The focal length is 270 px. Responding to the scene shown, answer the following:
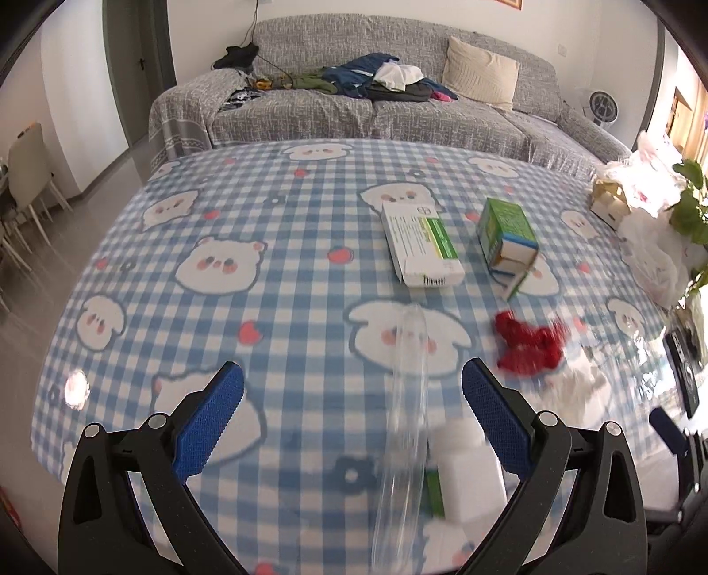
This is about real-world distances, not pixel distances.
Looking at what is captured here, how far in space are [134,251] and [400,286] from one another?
33.7 centimetres

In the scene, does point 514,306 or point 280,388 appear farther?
point 514,306

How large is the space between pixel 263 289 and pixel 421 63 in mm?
1514

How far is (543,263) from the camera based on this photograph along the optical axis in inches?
10.99

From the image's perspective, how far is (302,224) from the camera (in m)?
0.300

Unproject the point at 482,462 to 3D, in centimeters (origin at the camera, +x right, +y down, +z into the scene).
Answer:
(7.6, 10.0, 12.1)

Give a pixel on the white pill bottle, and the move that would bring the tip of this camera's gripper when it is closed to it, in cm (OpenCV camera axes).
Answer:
[469, 478], offset (6.7, 7.2, -1.4)

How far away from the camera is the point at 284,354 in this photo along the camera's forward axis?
206 mm

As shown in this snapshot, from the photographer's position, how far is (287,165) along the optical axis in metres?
0.393

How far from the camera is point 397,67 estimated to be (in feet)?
2.910

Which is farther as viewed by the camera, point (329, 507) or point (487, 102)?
point (487, 102)

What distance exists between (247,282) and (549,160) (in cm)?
127.9

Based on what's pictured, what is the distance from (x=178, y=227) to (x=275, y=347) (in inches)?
9.01

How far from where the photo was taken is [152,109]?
671mm

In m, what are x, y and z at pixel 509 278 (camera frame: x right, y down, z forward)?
(0.172, -0.013, 0.261)

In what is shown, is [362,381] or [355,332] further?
[355,332]

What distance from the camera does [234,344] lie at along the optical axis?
208 millimetres

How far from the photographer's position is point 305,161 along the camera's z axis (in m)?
0.399
